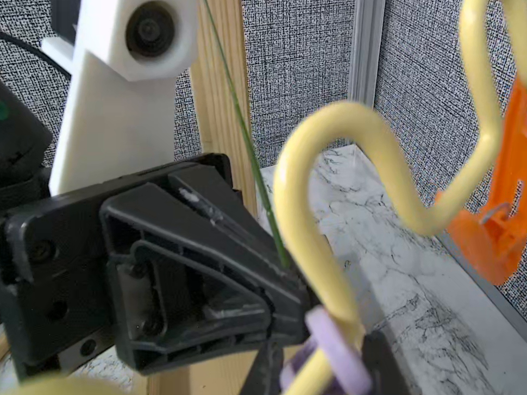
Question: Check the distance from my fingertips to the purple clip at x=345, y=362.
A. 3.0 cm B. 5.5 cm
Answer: A.

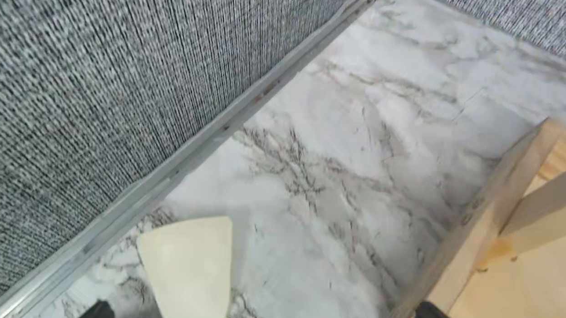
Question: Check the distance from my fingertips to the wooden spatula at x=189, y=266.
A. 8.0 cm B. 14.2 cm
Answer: B.

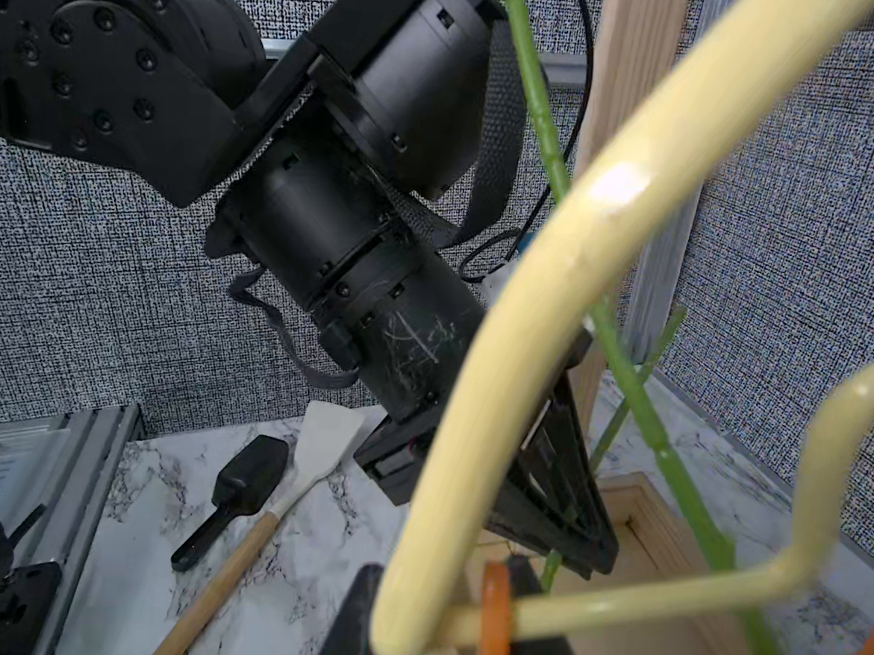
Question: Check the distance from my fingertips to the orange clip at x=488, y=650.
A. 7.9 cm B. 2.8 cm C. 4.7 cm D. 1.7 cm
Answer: B.

